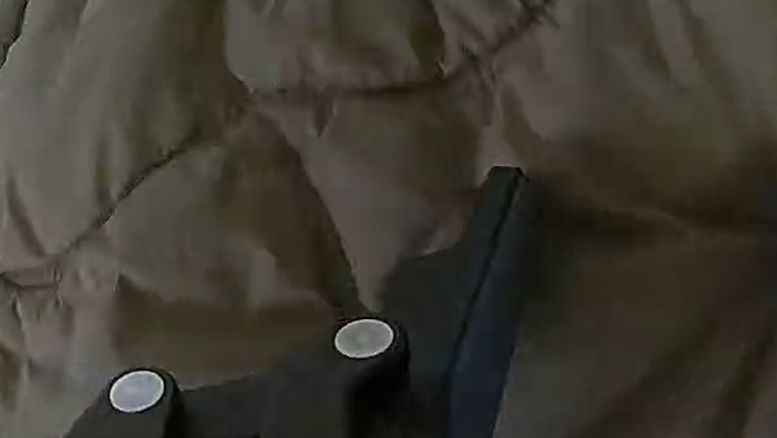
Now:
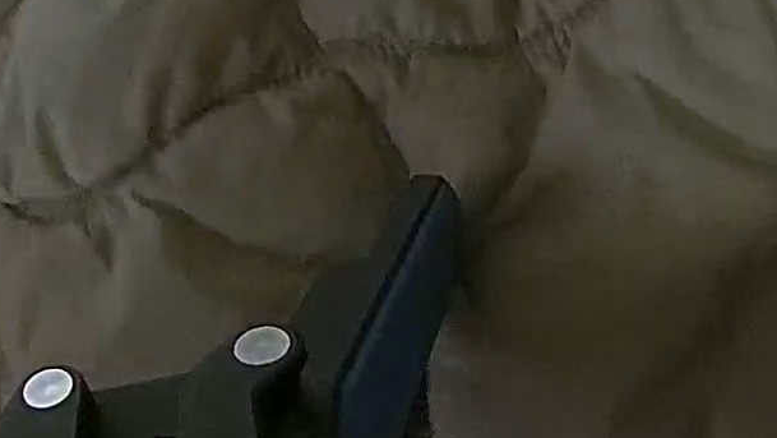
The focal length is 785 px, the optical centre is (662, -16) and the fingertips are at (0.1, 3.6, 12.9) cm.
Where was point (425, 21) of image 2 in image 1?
[342, 63]
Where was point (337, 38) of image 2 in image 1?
[262, 87]
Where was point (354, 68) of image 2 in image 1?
[278, 118]
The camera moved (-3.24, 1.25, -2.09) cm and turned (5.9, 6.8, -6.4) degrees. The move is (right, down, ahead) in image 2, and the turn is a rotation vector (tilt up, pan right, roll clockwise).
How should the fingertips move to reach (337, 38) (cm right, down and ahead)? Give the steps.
Same point in image 1: (262, 87)
Lens distortion: too large to triangulate
Estimated depth ~ 14.2 cm
Right of the camera ~ -6.3 cm
Down from the camera ~ 1.0 cm
Offset = (right, down, depth) - fingertips = (-6.3, 1.0, 14.2) - (0.1, 3.6, 12.9) = (-6.4, -2.6, 1.3) cm
Between the fingers? no
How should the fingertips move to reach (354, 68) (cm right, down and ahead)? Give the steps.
Same point in image 1: (278, 118)
Lens distortion: too large to triangulate
Estimated depth ~ 13.7 cm
Right of the camera ~ -5.7 cm
Down from the camera ~ 1.5 cm
Offset = (right, down, depth) - fingertips = (-5.7, 1.5, 13.7) - (0.1, 3.6, 12.9) = (-5.8, -2.1, 0.8) cm
Between the fingers? no
